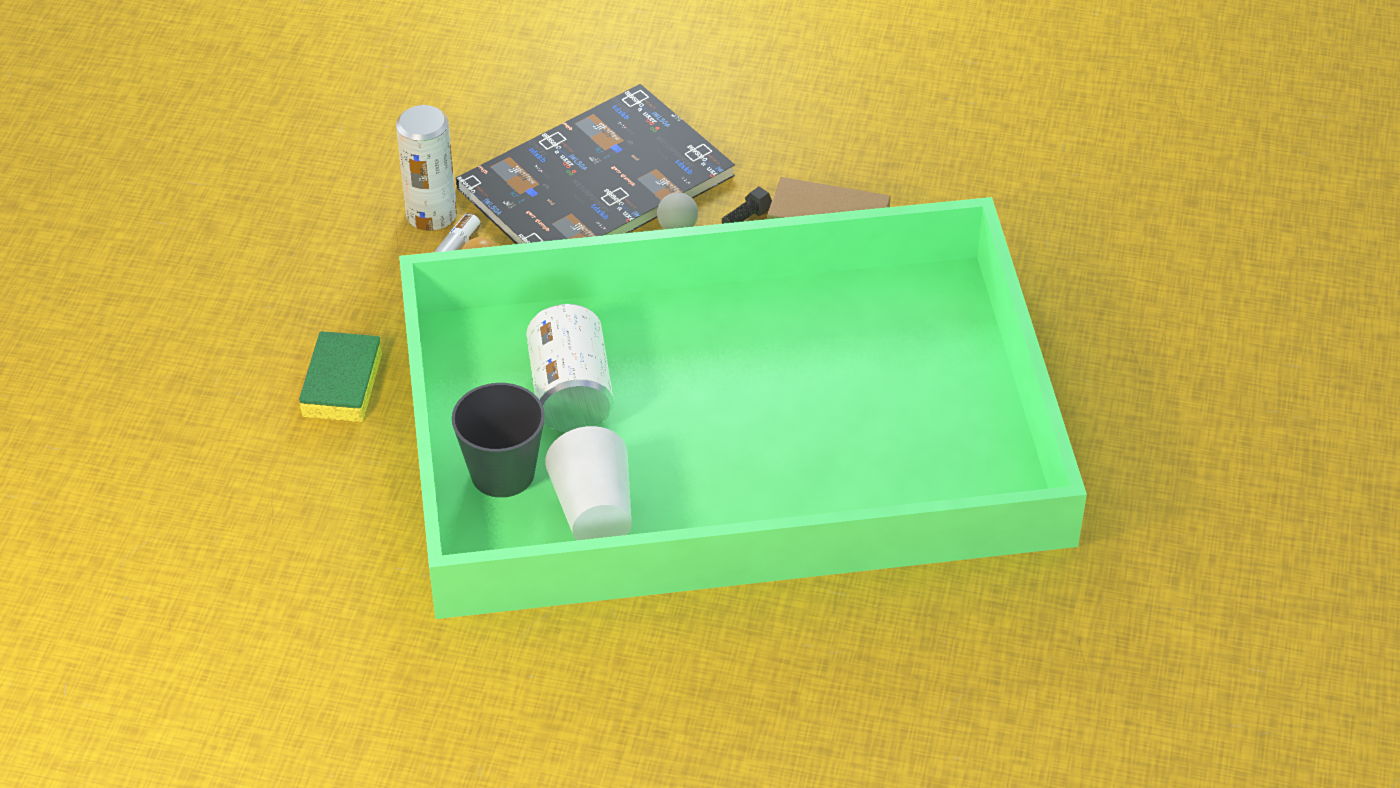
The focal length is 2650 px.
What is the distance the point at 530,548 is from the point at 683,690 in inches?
7.34

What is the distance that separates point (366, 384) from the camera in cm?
257.3

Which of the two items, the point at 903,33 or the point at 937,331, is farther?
the point at 903,33

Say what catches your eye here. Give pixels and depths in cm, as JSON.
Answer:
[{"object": "ball", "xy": [677, 211], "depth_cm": 272.2}, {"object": "can", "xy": [426, 167], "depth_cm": 268.4}]

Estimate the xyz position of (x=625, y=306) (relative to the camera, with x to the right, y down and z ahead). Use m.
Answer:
(-0.075, -0.089, 2.677)

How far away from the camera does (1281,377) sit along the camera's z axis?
8.581 feet

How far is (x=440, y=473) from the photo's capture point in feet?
8.286

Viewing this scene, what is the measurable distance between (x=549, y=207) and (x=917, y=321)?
0.406 m

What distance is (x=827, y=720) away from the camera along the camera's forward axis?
91.91 inches

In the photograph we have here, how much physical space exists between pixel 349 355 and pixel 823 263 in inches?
19.31

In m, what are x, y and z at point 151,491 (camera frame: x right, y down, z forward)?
(-0.521, 0.093, 2.514)

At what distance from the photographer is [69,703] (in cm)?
234.6

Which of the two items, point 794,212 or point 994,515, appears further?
point 794,212

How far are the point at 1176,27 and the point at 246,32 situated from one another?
3.433 ft

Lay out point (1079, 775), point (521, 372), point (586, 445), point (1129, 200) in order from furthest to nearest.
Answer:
point (1129, 200) → point (521, 372) → point (586, 445) → point (1079, 775)

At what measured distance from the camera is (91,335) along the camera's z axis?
8.704ft

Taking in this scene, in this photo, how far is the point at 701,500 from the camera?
2.503 m

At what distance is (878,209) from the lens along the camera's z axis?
2669 millimetres
